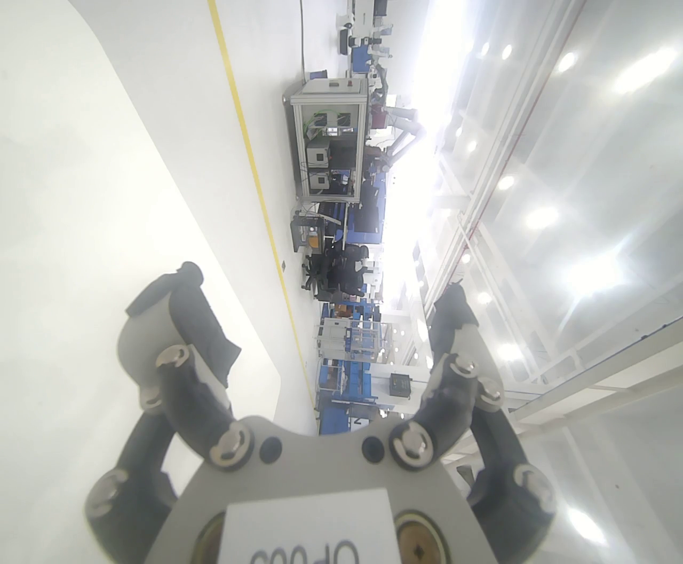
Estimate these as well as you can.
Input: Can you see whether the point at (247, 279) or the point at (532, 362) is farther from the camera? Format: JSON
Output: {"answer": "point at (532, 362)"}
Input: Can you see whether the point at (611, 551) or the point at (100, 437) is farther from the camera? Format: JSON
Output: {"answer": "point at (611, 551)"}
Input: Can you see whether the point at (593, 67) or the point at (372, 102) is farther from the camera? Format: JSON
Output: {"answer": "point at (593, 67)"}
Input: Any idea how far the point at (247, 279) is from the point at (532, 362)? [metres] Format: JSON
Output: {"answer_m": 5.90}
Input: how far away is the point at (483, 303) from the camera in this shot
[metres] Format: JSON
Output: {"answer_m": 6.13}
